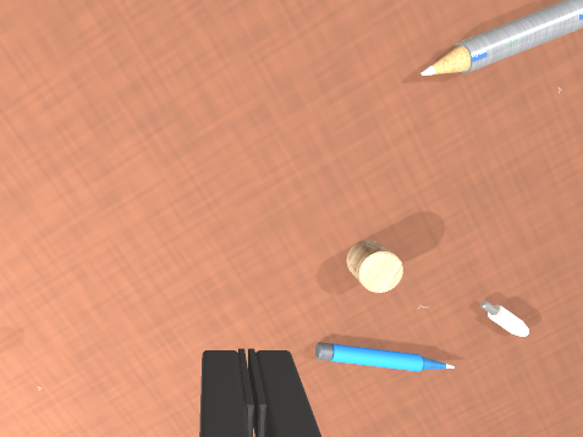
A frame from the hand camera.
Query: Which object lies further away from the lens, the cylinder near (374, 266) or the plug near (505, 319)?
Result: The plug.
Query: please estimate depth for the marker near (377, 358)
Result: 0.302 m.
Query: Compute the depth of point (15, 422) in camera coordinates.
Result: 0.274 m.
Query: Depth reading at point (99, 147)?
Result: 0.243 m.
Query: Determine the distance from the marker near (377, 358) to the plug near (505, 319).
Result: 0.087 m.
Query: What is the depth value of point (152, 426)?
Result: 0.295 m.
